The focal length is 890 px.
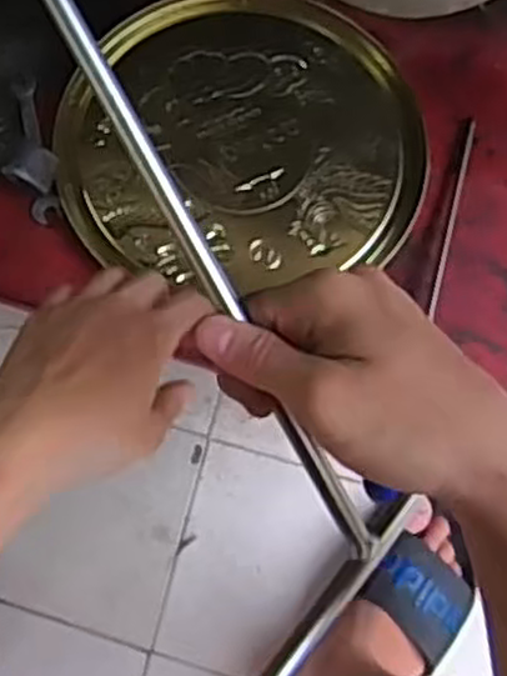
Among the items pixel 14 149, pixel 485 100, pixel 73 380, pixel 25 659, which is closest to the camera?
pixel 73 380

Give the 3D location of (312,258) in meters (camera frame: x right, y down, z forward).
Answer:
(0.040, -0.055, 0.614)

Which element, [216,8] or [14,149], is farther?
[216,8]

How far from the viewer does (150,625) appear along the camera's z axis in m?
0.864

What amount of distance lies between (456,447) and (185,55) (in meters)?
0.444

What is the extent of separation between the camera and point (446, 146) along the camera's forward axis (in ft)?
2.108

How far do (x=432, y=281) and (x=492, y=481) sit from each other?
324mm

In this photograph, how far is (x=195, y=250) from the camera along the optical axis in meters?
0.332

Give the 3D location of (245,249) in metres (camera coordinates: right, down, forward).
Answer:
(-0.006, -0.062, 0.615)

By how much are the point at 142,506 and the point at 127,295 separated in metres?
0.469

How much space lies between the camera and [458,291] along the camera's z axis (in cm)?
62.2

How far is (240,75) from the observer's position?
0.651 meters

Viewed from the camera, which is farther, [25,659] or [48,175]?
[25,659]

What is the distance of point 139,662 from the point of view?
85.7cm

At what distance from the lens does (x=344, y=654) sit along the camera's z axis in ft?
2.524

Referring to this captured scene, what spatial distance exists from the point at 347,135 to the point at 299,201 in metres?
0.065

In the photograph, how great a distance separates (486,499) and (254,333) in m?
0.094

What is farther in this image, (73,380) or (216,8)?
(216,8)

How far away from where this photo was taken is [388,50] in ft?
2.148

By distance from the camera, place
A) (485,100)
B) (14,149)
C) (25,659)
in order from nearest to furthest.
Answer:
(14,149)
(485,100)
(25,659)

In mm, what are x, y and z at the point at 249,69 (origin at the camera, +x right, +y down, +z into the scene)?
(-2, -202, 652)

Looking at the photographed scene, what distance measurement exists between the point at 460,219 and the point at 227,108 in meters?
0.183

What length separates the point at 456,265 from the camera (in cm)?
62.6
